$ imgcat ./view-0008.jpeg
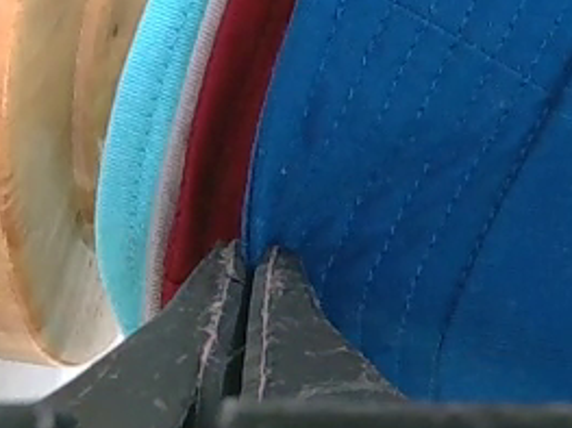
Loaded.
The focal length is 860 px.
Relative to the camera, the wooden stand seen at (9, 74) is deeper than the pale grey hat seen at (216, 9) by 2.8 centimetres.
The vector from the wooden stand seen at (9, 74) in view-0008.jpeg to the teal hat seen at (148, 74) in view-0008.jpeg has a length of 3.9 centimetres.
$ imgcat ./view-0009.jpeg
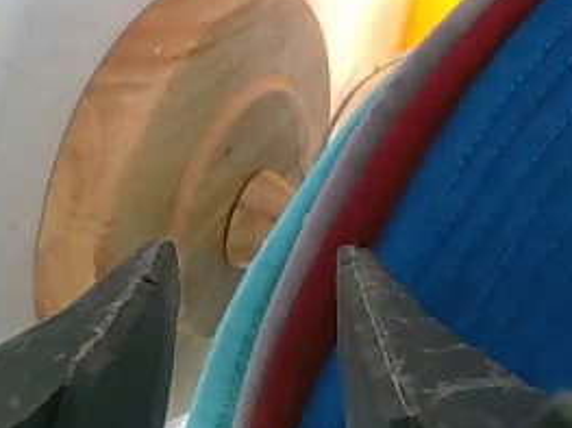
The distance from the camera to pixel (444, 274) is 16.7 centimetres.
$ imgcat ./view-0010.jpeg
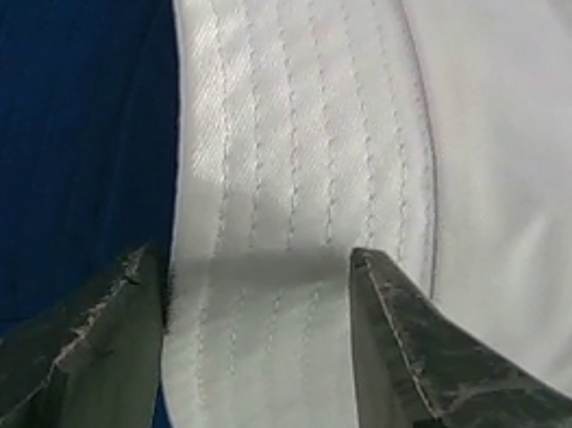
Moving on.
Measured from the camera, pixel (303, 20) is 15.9 centimetres away.
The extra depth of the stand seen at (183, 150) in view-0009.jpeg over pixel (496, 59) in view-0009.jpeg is 8.3 centimetres.
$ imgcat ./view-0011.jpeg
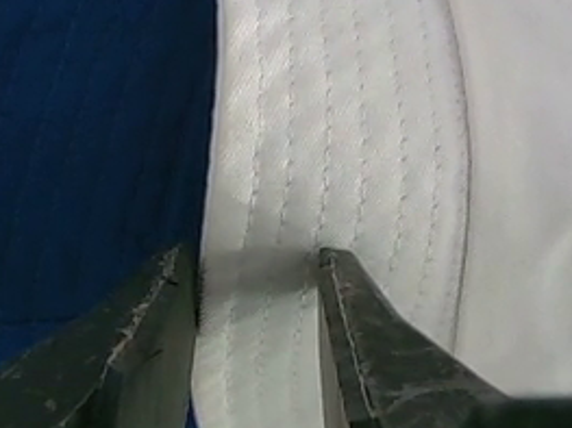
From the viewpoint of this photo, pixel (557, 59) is 18.7 centimetres away.
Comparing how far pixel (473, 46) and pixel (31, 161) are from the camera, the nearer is pixel (31, 161).
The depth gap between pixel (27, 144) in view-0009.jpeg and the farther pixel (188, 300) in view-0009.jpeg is 5.3 centimetres.
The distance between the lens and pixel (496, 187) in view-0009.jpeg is 16.7 centimetres.
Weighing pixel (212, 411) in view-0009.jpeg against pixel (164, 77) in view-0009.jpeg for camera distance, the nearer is pixel (212, 411) in view-0009.jpeg.
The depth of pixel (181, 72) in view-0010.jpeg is 14.5 centimetres.
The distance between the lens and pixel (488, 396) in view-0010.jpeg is 8.3 centimetres.
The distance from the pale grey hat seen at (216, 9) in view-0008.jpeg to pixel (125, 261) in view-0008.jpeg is 4.5 centimetres.
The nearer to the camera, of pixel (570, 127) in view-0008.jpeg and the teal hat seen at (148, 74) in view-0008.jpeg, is the teal hat seen at (148, 74) in view-0008.jpeg.
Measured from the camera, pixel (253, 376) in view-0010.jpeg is 15.2 centimetres away.
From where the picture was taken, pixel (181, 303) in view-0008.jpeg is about 11.3 centimetres away.
